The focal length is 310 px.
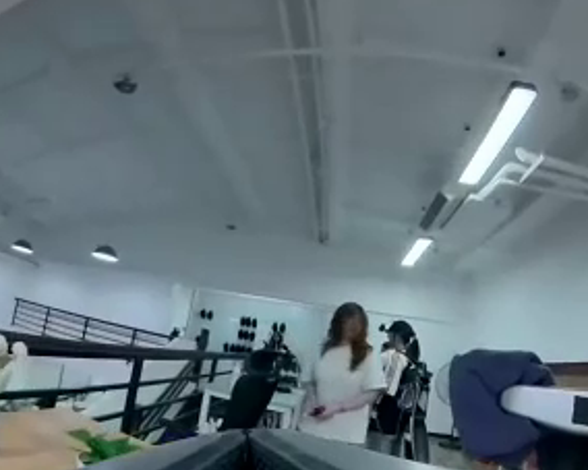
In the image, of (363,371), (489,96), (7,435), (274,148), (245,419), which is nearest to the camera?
(7,435)

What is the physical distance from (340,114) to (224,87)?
1.111 metres

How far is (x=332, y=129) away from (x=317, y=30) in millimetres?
1105

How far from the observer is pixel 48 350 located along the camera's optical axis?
0.910 metres

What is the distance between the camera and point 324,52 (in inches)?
77.32

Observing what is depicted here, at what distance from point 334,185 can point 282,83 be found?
166.3 cm

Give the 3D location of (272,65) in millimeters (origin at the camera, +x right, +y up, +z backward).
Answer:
(-147, 1452, -2564)

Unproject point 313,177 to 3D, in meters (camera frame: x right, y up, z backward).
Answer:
(0.254, 0.733, -4.016)

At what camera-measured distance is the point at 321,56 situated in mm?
2319

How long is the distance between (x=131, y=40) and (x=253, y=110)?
52.11 inches

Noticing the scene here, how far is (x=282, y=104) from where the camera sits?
2.989 metres

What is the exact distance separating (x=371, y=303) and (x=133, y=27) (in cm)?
530.4

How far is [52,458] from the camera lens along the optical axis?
1.670 ft

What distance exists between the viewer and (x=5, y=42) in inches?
79.46

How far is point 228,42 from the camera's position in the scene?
7.809 ft

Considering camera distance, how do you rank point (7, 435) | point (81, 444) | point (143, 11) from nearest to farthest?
point (7, 435)
point (81, 444)
point (143, 11)

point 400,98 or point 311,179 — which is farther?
point 311,179

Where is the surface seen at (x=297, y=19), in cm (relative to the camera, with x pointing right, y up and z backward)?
(6.8, 154.0, -208.0)

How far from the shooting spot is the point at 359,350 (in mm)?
1810

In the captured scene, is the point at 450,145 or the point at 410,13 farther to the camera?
the point at 450,145

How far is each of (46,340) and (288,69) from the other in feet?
8.621

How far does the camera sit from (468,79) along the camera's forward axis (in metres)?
2.366

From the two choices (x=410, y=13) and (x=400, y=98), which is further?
(x=400, y=98)
